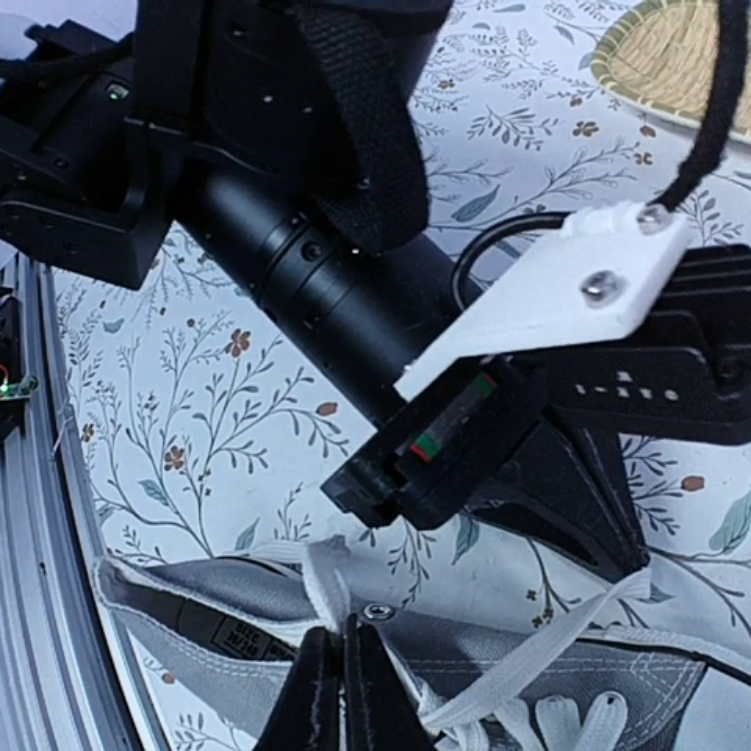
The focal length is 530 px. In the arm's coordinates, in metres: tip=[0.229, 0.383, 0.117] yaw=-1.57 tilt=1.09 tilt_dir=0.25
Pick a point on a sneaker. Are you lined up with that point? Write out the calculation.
Sneaker: pixel (226, 621)
Spot straight below the gripper: (464, 659)
Error right in the picture ≈ -0.069 m
Error up in the picture ≈ 0.014 m
Picture right, in the arm's axes = (cos(yaw), sin(yaw)) = (cos(-1.57), sin(-1.57)) = (0.001, -1.000)
Picture up, in the arm's axes = (-sin(yaw), cos(yaw)) = (1.000, 0.001)
Move = error right * picture right + error up * picture up = -0.069 * (0.001, -1.000) + 0.014 * (1.000, 0.001) = (0.014, 0.069) m
Target = tip + move = (0.229, 0.383) + (0.014, 0.069) = (0.243, 0.452) m
Distance to move = sqrt(0.014^2 + 0.069^2) = 0.070 m
Lined up (within 0.02 m)? 0.070 >= 0.02, so no
